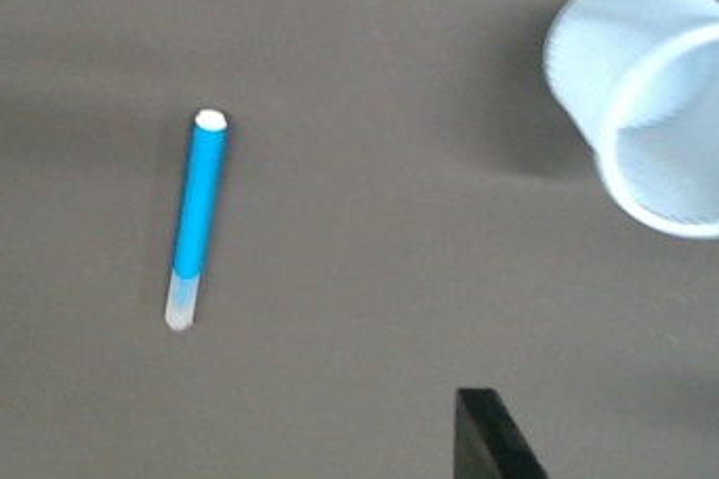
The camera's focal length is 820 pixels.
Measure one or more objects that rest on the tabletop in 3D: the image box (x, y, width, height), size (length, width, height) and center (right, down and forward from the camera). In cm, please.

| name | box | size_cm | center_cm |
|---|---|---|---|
| blue marker | [166, 109, 61, 223] | [13.9, 1.8, 1.6] | [-8.8, -0.6, 43.2] |

